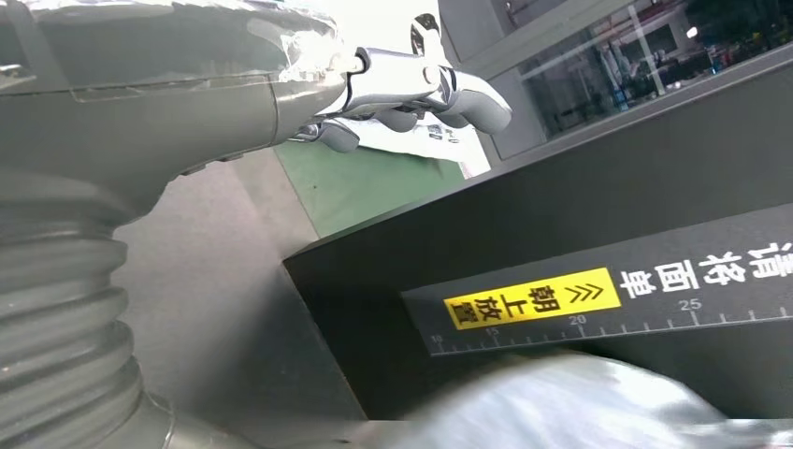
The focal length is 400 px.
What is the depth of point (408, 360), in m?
0.244
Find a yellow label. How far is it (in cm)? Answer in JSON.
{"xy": [579, 292], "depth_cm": 17.7}
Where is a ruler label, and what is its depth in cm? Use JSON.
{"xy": [700, 275], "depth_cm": 15.1}
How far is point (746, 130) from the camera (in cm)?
13.0
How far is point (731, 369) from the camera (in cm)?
15.6
